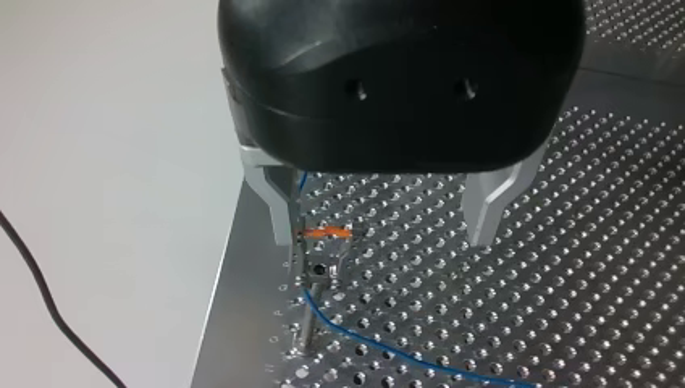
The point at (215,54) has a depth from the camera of 52.5cm.
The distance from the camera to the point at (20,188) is 39.8cm.
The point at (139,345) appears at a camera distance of 34.2cm.
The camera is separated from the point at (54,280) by 36.1cm.
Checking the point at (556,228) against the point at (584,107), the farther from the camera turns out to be the point at (584,107).
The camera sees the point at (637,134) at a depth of 51.8cm.
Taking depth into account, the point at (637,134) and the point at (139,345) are 51.1cm apart.
